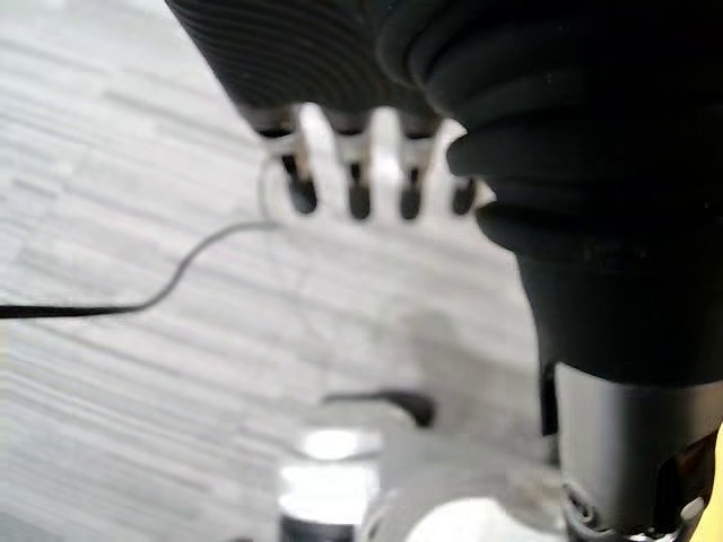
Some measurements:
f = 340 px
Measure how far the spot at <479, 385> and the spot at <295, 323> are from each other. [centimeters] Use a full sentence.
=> The direct distance between the spot at <479, 385> and the spot at <295, 323> works out to 31.1 cm.
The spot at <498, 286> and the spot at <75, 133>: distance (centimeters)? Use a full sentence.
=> Taking depth into account, the spot at <498, 286> and the spot at <75, 133> are 79.2 cm apart.
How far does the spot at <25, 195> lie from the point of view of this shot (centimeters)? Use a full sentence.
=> The distance between the lens and the spot at <25, 195> is 57.5 cm.
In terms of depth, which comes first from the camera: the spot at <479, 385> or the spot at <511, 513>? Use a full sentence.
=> Checking the spot at <479, 385> against the spot at <511, 513>, the one with less depth is the spot at <511, 513>.
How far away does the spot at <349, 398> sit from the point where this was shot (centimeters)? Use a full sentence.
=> The z-distance from the camera to the spot at <349, 398> is 52.8 cm.
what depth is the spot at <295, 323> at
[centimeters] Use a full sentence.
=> In this image, the depth of the spot at <295, 323> is roughly 55.6 cm.
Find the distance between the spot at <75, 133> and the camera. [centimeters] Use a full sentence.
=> The z-distance from the camera to the spot at <75, 133> is 60.6 cm.
